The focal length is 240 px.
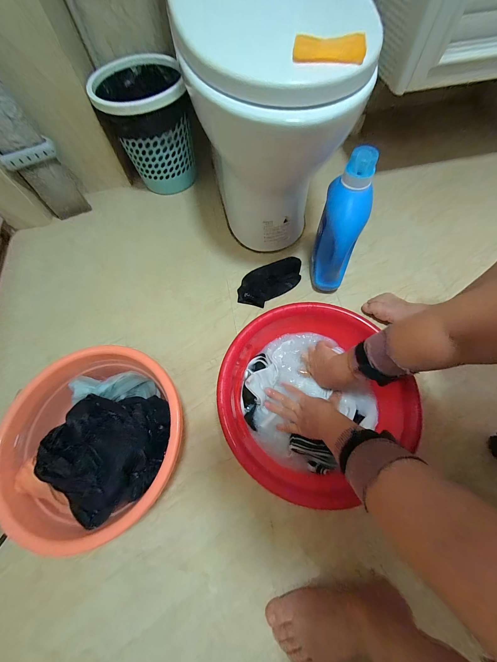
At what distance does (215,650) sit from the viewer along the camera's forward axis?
1.341 ft

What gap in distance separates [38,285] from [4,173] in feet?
1.021

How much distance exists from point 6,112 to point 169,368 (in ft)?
2.387

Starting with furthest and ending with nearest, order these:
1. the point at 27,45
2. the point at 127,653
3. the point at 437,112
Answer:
the point at 437,112 → the point at 27,45 → the point at 127,653

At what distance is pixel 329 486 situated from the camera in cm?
41.2

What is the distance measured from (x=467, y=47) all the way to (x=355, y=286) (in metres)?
0.554

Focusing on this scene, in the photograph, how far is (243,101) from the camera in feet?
1.204

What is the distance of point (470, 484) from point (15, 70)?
1.342 metres

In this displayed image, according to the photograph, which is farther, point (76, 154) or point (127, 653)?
point (76, 154)

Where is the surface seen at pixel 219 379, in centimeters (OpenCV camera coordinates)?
(-5.7, 9.6, 47.9)

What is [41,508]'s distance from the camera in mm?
414

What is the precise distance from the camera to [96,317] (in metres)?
0.692

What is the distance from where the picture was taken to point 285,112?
36.1 cm

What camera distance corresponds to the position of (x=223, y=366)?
0.488m

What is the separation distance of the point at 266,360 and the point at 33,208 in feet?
2.881

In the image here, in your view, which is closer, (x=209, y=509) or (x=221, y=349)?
(x=209, y=509)

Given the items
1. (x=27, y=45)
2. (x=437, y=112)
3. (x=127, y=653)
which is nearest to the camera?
(x=127, y=653)

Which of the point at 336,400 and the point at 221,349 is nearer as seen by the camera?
the point at 336,400

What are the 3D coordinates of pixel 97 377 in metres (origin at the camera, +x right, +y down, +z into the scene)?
(-0.339, 0.105, 0.546)

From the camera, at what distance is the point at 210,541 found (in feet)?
1.558

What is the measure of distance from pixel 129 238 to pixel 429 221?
96.3 centimetres

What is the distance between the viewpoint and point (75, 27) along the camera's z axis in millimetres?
647

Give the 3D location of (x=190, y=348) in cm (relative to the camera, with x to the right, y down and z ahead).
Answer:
(-15.3, 4.6, 63.7)
